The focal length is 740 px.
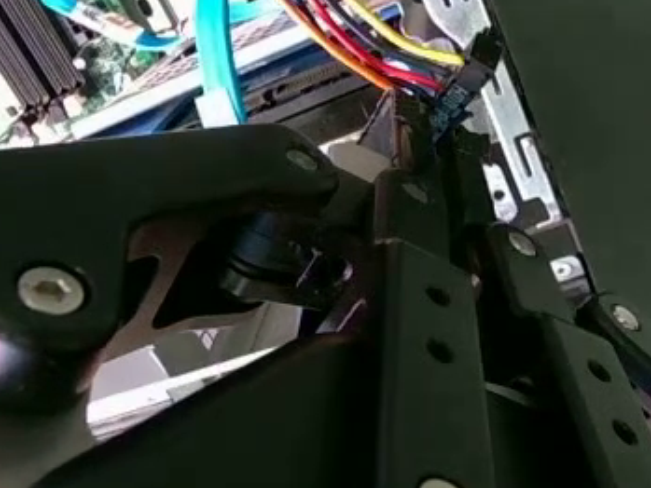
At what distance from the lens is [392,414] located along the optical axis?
0.072m

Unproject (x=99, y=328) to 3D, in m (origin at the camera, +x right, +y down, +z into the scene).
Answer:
(-0.021, 0.008, 0.072)

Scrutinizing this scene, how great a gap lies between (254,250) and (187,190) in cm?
1.8

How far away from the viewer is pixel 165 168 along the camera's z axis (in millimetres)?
96

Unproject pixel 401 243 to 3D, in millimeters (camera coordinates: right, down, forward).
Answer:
(10, 0, 100)

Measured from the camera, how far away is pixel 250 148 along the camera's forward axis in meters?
0.108

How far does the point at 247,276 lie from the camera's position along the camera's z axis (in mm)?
110

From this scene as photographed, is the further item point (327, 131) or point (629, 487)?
point (327, 131)

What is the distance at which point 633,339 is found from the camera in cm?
11.5

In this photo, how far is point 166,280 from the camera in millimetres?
99

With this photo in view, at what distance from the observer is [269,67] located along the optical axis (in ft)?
0.643

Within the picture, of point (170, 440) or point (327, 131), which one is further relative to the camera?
point (327, 131)

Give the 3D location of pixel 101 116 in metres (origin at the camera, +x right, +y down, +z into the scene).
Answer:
(-0.063, -0.036, 0.212)

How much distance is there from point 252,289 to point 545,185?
95 mm

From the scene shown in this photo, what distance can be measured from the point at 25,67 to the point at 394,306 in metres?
0.310

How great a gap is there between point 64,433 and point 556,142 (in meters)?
0.128

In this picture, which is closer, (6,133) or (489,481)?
(489,481)

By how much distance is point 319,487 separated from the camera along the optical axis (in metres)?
0.071

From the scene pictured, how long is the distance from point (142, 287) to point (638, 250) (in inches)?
5.08

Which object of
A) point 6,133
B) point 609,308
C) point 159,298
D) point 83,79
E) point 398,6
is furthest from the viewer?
point 6,133

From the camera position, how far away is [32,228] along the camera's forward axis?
7.8 cm

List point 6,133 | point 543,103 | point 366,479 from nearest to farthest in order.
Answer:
point 366,479, point 543,103, point 6,133

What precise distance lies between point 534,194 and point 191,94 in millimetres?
96
